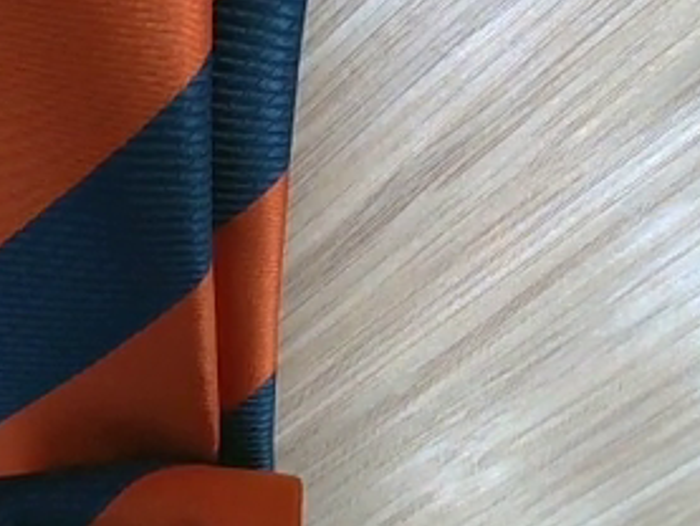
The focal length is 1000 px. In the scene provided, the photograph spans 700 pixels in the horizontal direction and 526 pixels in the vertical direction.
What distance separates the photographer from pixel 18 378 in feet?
0.366

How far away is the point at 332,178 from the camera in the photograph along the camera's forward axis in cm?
11.7

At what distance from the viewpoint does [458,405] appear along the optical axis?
14.1 centimetres

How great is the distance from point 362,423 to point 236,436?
2.1 cm

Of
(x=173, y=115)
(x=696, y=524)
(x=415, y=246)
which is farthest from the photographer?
(x=696, y=524)

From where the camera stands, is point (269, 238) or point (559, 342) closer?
point (269, 238)

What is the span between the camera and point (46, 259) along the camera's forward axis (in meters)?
0.104

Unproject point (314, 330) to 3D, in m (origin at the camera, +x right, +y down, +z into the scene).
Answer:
(-0.005, 0.009, 0.129)

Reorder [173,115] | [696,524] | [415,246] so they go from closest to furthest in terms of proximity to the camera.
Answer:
[173,115]
[415,246]
[696,524]

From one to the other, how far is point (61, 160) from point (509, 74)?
49mm

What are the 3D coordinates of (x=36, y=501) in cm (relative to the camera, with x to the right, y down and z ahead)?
(-3.8, 2.9, 11.5)

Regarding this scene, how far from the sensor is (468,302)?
0.429ft

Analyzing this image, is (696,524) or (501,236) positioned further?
(696,524)

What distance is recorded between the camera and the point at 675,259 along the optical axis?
13.2 centimetres

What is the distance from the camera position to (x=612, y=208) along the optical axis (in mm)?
126

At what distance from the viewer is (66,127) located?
0.097 metres

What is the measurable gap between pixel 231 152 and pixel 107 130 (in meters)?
0.015

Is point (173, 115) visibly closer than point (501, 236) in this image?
Yes

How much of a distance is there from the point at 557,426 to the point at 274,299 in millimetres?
51

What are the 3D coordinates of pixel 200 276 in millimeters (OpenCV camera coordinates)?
(-16, 1, 109)

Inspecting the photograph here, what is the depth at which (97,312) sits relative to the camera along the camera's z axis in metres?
0.108

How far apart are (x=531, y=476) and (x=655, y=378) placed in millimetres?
23

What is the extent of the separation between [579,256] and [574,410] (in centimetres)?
2.7
